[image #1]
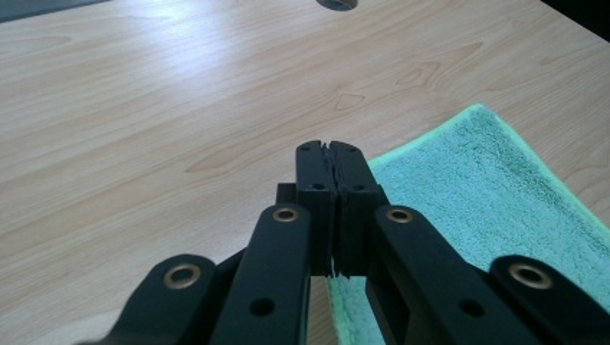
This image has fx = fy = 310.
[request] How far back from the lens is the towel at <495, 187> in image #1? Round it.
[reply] 9 inches
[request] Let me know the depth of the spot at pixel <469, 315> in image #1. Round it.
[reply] 2 inches
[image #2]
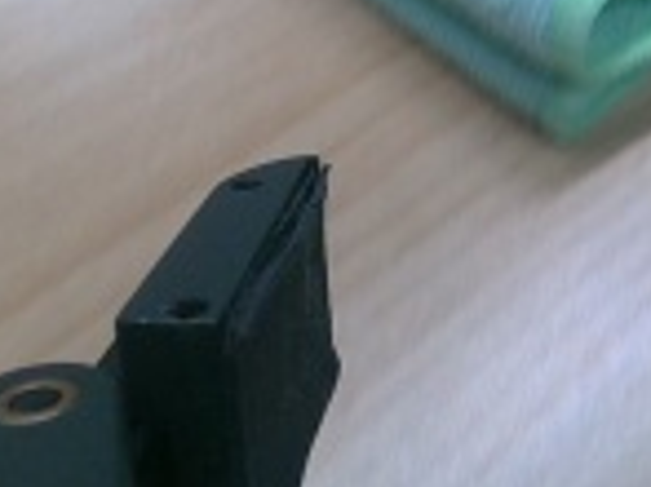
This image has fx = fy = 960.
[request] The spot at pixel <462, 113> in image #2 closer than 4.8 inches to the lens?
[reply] no
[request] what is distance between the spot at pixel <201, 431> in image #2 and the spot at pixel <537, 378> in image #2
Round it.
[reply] 4 inches
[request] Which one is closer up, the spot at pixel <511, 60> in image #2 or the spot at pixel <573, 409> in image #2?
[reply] the spot at pixel <573, 409> in image #2
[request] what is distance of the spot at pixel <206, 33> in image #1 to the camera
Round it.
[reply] 11 inches
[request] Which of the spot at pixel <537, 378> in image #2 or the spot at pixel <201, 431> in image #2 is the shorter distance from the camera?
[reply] the spot at pixel <201, 431> in image #2
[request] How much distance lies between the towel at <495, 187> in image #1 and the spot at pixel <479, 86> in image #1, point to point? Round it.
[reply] 5 inches
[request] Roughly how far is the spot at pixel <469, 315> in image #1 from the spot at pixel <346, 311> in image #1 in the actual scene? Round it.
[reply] 5 inches
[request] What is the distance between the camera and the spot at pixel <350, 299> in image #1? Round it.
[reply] 7 inches
